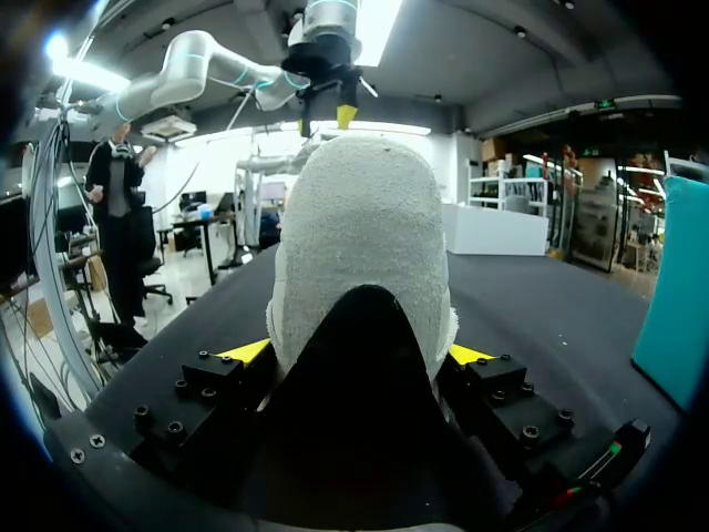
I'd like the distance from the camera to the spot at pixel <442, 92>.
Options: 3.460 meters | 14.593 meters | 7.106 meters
3.460 meters

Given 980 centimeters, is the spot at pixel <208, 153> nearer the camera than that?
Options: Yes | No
Yes

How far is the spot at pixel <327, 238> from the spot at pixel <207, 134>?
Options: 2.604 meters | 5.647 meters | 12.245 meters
5.647 meters

